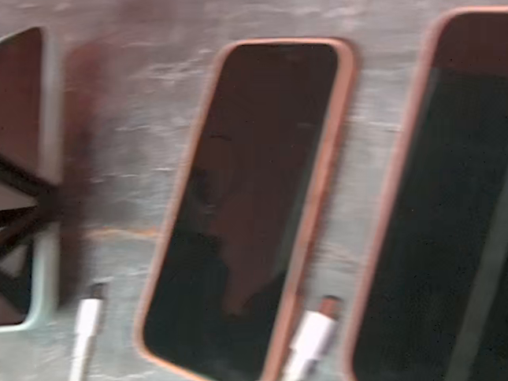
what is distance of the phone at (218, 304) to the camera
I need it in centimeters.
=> Maybe 23.3 cm.
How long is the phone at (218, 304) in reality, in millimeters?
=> I'd say 153 mm.
